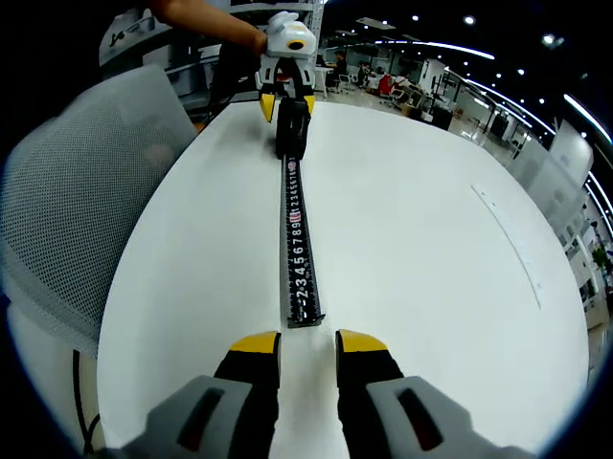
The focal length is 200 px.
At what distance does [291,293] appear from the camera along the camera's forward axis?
0.469 feet

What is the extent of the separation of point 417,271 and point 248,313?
162mm

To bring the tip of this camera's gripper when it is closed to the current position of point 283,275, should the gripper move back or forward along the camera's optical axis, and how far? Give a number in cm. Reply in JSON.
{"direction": "forward", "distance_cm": 4.2}

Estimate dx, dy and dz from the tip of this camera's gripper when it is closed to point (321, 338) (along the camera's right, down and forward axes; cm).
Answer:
(0.4, 1.4, 1.2)

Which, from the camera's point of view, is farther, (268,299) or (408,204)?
(408,204)

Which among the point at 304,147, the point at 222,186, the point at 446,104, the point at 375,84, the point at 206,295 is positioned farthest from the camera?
the point at 375,84

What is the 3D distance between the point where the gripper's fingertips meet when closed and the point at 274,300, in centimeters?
4.4

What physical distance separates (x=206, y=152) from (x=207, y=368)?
0.318 metres

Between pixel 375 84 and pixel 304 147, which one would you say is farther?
pixel 375 84

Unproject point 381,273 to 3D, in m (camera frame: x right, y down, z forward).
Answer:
(0.066, 0.034, 0.178)

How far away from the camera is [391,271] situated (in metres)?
0.181

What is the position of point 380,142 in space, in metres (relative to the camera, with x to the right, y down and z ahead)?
(0.147, -0.196, 0.375)

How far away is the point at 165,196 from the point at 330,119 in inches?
16.12

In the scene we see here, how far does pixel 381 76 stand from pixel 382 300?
5645 mm

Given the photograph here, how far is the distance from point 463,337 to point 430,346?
0.149 ft

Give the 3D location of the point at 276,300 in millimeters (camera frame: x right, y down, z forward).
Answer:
(-27, 51, 153)

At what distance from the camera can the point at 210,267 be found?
6.45 inches

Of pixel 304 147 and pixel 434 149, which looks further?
pixel 434 149

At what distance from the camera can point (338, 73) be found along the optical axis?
3432 mm

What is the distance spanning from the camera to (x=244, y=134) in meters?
0.343

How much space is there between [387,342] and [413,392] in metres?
0.098

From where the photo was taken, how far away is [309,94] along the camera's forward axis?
0.907ft

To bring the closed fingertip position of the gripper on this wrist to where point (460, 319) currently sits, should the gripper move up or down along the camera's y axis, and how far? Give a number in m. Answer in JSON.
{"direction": "down", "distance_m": 0.022}

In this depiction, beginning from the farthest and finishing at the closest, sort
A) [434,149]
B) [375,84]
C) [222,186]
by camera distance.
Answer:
1. [375,84]
2. [434,149]
3. [222,186]

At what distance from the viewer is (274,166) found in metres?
0.270

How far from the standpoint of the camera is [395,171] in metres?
0.301

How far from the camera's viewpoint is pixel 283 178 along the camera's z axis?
24.8 cm
